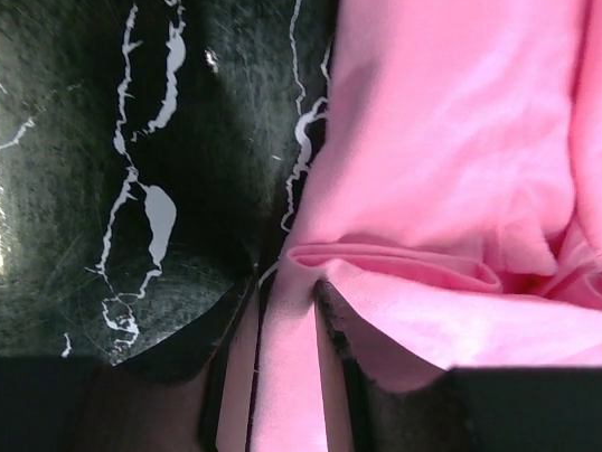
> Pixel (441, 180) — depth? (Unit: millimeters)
152 mm
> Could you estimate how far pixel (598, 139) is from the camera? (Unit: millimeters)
162 mm
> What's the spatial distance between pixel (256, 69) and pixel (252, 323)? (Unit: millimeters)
71 mm
